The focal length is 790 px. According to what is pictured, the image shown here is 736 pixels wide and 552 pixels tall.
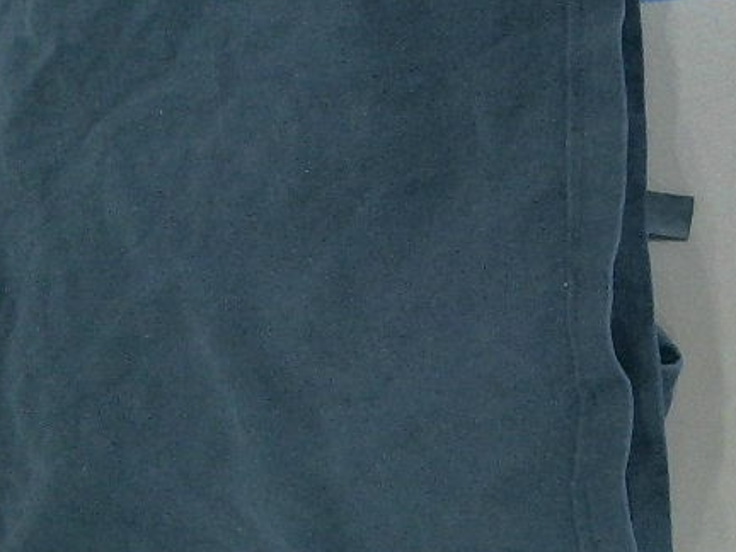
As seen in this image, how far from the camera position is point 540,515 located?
0.30 metres

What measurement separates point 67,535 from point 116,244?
0.15 meters

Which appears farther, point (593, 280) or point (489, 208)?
point (489, 208)

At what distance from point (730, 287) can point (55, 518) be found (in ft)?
1.09

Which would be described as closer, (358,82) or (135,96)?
(358,82)

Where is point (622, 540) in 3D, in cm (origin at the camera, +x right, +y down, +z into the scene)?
(9.5, 9.9, 28.4)

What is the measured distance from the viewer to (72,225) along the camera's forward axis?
15.59 inches

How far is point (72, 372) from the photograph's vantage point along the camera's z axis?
0.40 metres

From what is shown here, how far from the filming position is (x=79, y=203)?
39.4 cm

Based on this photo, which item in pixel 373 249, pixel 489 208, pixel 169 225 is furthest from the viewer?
pixel 169 225

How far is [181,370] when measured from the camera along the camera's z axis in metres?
0.37

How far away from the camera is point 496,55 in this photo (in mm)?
307

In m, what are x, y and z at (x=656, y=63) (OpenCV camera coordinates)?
(0.107, -0.079, 0.289)

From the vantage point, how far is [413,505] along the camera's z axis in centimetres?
32.3

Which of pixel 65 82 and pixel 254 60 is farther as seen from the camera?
pixel 65 82

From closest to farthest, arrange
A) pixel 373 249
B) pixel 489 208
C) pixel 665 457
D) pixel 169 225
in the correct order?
pixel 665 457
pixel 489 208
pixel 373 249
pixel 169 225

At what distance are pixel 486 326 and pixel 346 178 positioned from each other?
0.09 meters

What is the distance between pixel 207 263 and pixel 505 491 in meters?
0.17

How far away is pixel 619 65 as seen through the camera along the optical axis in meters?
0.28

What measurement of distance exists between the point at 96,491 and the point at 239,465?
8.3 centimetres

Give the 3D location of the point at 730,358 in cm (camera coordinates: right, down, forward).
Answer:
(13.3, 3.0, 28.1)

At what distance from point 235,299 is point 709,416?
0.671ft

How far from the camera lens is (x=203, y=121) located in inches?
14.30
